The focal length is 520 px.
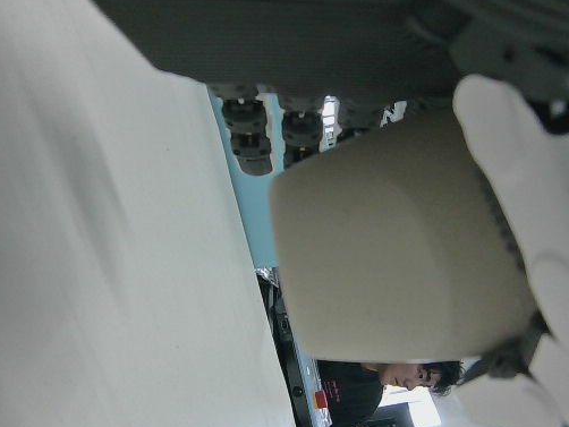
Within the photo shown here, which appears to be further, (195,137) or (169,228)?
(195,137)

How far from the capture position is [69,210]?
0.228 meters

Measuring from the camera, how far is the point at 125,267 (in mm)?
271

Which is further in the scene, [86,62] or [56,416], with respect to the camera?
[86,62]

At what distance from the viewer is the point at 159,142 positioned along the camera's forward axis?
0.372m

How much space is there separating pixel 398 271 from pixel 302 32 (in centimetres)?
5.1

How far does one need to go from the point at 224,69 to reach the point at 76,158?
0.174m

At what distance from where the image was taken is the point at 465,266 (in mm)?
101

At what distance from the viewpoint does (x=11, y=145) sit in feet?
0.643

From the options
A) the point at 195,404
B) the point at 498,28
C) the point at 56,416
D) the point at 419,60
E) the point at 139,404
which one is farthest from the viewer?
the point at 195,404

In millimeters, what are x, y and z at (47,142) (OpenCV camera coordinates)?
(-99, -30, 221)

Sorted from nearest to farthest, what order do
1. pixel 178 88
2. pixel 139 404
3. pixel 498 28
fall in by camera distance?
pixel 498 28, pixel 139 404, pixel 178 88

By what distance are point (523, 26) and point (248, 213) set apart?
0.575 meters

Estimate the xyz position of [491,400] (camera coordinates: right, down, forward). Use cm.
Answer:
(4.3, 3.9, 10.6)

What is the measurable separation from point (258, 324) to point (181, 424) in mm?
303

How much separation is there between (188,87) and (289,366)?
0.507 metres

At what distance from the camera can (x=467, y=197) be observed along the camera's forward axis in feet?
0.333

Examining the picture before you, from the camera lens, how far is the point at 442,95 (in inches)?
3.89

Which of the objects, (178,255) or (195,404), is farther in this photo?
(178,255)

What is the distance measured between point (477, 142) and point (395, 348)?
2.00 inches

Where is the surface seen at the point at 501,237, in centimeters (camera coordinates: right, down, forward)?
(4.2, 0.5, 10.0)

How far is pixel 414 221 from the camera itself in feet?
0.345

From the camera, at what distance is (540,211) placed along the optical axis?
0.078 m
